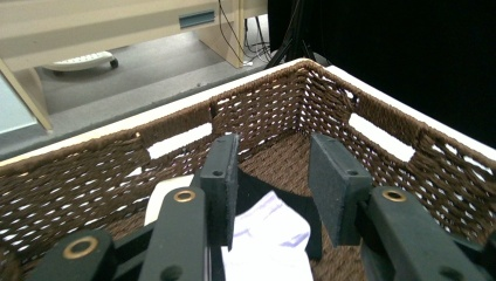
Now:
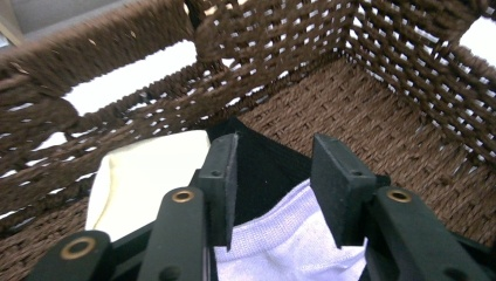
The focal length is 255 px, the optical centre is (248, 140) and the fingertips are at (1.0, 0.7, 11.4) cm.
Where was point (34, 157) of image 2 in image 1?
[125, 180]
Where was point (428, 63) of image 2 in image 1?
[339, 135]
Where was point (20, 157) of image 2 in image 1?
[119, 180]
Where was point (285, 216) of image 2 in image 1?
[259, 211]
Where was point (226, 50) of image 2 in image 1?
[227, 128]
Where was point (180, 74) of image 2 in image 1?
[202, 139]
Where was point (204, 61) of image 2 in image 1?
[215, 133]
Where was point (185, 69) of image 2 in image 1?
[205, 137]
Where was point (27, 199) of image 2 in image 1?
[108, 210]
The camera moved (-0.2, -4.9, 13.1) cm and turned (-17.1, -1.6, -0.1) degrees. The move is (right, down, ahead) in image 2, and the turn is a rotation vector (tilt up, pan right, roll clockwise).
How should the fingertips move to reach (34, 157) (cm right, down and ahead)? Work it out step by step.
Same point in image 1: (125, 180)
Lens distortion: small
Without the rotation = (125, 180) rotated by (17.1, 1.6, 0.1) degrees = (134, 103)
Shift in x = 134 - 34 = 100 px
Pixels from centre = 134 - 248 = -114 px
Depth = (focal length * move right - pixels from centre * move ahead) / shift = (255 * (-0.2) - (-114) * 13.1) / 100 = (-51 - (-1493.4)) / 100 = 1442.4 / 100 = 14.4 cm
Right of the camera = (x - centre x) * depth / focal length = (34 - 248) * 14.4 / 255 = -12.1 cm
Down from the camera = (y - centre y) * depth / focal length = (157 - 140) * 14.4 / 255 = 1.0 cm
Offset = (right, down, depth) - fingertips = (-12.1, 1.0, 14.4) - (1.0, 0.7, 11.4) = (-13.1, 0.3, 3.0) cm
If I closed now, would that point be between the fingertips? no
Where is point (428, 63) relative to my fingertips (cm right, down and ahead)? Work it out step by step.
Same point in image 1: (339, 135)
Lens distortion: small
Without the rotation = (339, 135) rotated by (17.1, 1.6, 0.1) degrees = (352, 56)
Shift in x = 352 - 428 = -76 px
Pixels from centre = 352 - 248 = 104 px
Depth = (focal length * move right - pixels from centre * move ahead) / shift = (255 * (-0.2) - 104 * 13.1) / (-76) = (-51 - 1362.4) / (-76) = -1413.4 / (-76) = 18.6 cm
Right of the camera ~ 13.3 cm
Down from the camera ~ -5.7 cm
Offset = (right, down, depth) - fingertips = (13.3, -5.7, 18.6) - (1.0, 0.7, 11.4) = (12.3, -6.4, 7.2) cm
If I closed now, would that point be between the fingertips? no
